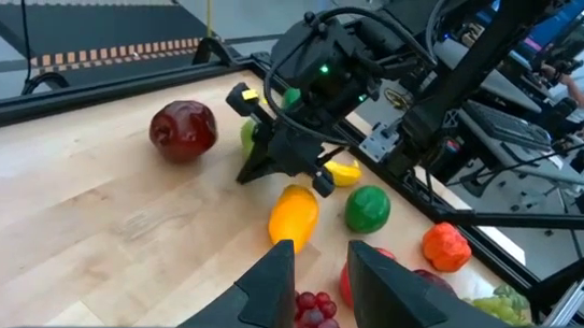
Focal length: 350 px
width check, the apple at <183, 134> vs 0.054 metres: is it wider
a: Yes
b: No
a
